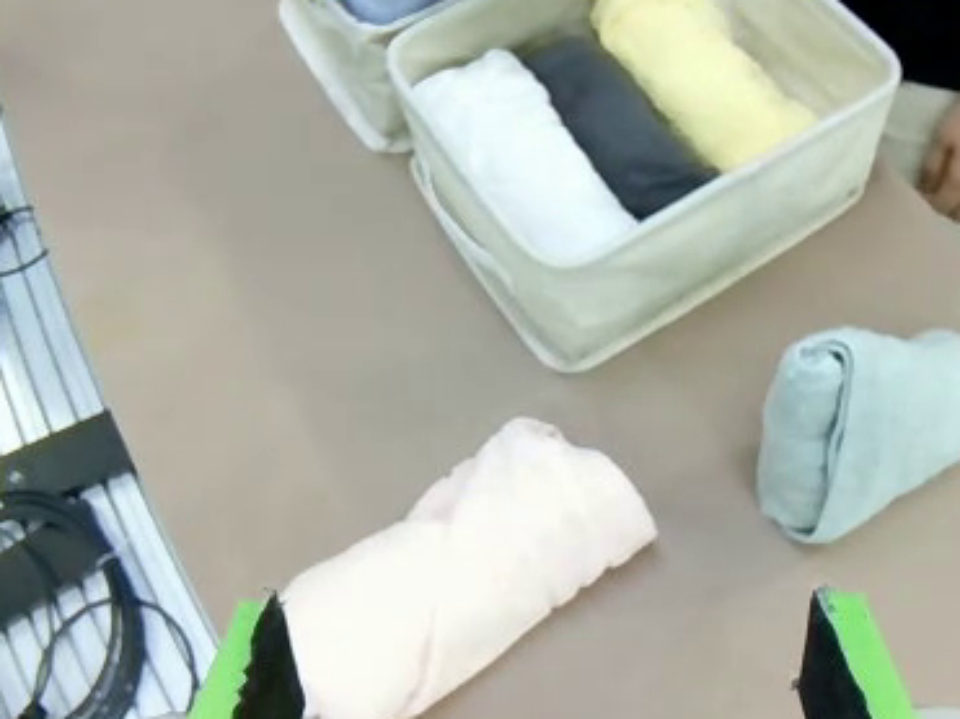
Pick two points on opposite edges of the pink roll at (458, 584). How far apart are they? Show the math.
Actual span ≈ 9.4 cm
Edge pixels: (409, 516), (506, 650)
Apparent span = √((506 - 409)² + (650 - 516)²) = 165 px
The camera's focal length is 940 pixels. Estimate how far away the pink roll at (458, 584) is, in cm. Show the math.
Distance = focal length · actual span / apparent span = 940 · 9.4 / 165 = 53.6 cm
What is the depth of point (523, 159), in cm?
59.7
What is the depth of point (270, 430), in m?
0.618
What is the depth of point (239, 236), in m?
0.682
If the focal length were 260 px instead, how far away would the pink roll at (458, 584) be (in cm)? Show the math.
Distance = focal length · actual span / apparent span = 260 · 9.4 / 165 = 14.8 cm
